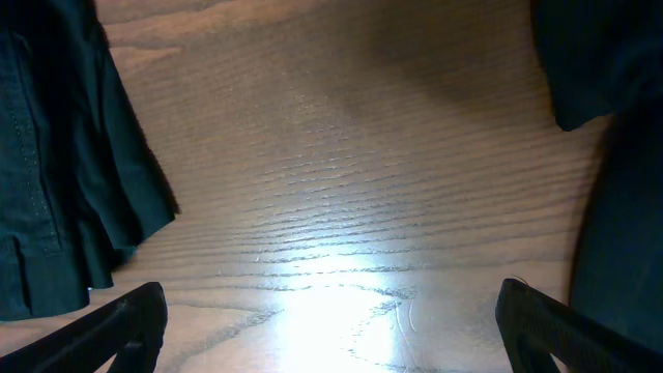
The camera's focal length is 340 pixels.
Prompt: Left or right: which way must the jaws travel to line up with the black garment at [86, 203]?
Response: Left, I think.

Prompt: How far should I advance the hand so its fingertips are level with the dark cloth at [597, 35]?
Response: 9.8 cm forward.

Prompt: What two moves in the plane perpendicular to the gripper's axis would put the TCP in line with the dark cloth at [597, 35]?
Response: The sideways and vertical offset from the gripper's axis to the dark cloth at [597, 35] is 12.4 cm to the right and 7.0 cm up.

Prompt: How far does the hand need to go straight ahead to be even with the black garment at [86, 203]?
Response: 14.5 cm along the approach axis.

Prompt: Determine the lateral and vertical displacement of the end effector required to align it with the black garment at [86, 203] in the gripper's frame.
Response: It's 18.0 cm to the left and 4.3 cm down in the gripper's frame.

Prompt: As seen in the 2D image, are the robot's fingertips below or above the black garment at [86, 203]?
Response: In the 2D image, the robot's fingertips are below the black garment at [86, 203].

